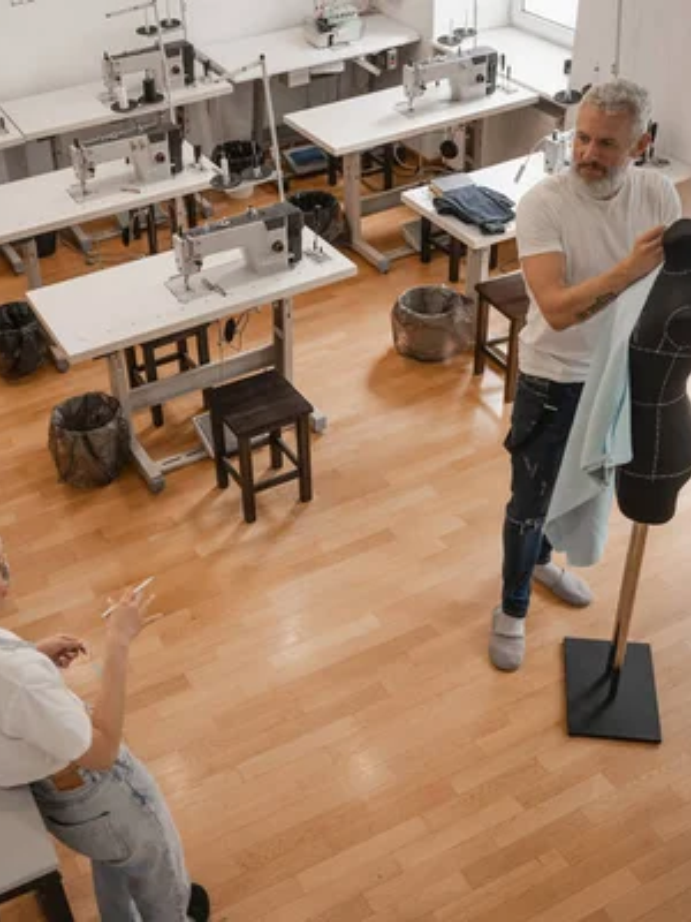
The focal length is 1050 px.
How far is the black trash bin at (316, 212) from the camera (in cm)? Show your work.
Endpoints: (298, 191), (333, 242)
Physical size ≈ 32.6 cm
Size in pixels = sqrt((333 - 298)^2 + (242 - 191)^2) = 62 px
Depth = focal length * physical size / size in pixels = 1050 * 32.6 / 62 = 552.1 cm
